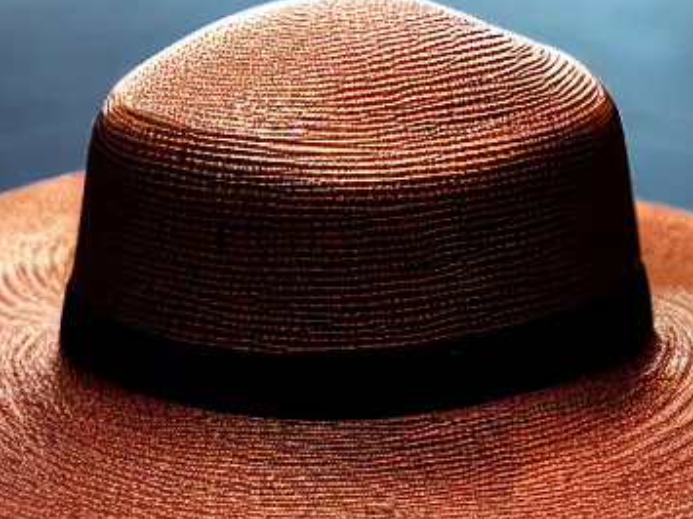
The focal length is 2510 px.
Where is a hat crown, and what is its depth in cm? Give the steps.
Pixel: (354, 180)
Opposite edges: (84, 196), (627, 164)
Span in the image = sqrt((627 - 84)**2 + (196 - 164)**2) = 544 px
Physical span ~ 17.0 cm
Distance = focal length * physical span / span in the image = 2510 * 17.0 / 544 = 78.4 cm
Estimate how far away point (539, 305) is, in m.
0.788
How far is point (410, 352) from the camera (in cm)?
78.2
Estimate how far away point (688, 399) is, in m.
0.794
